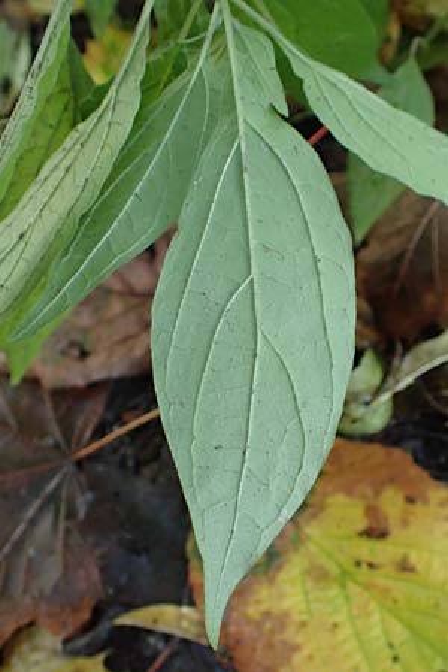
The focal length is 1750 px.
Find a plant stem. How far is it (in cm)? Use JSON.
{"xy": [115, 435], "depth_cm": 53.0}
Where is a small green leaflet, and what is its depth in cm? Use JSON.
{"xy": [138, 190], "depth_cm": 38.6}
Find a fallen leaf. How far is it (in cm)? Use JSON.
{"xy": [168, 621], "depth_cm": 50.8}
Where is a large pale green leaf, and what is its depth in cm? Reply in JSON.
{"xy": [251, 324], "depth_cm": 37.7}
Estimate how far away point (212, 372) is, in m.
0.376
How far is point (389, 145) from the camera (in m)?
0.382
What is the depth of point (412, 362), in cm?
49.5
